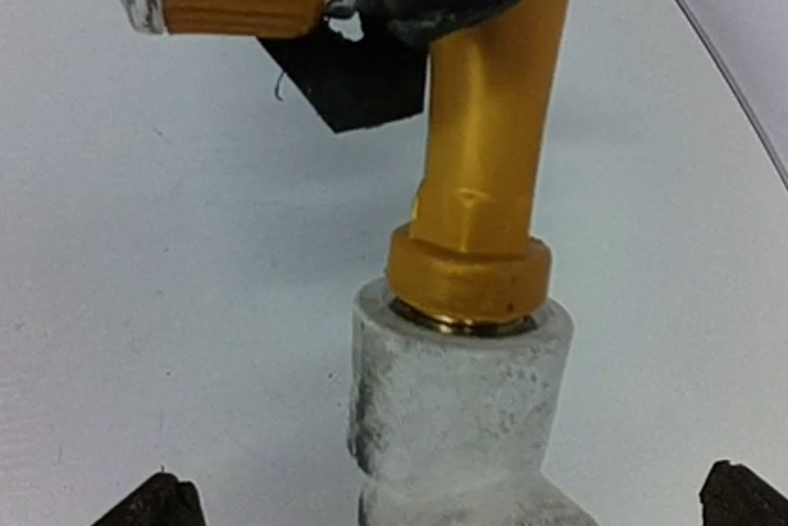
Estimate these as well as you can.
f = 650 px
i'm wondering: would 0.6 in forward take the fingertips past the brass-gold faucet at (491, 112)?
A. Yes
B. No
Answer: B.
with the white elbow fitting at (462, 423) as reference, is the brass-gold faucet at (491, 112) up or down in the image
A. down
B. up
Answer: B.
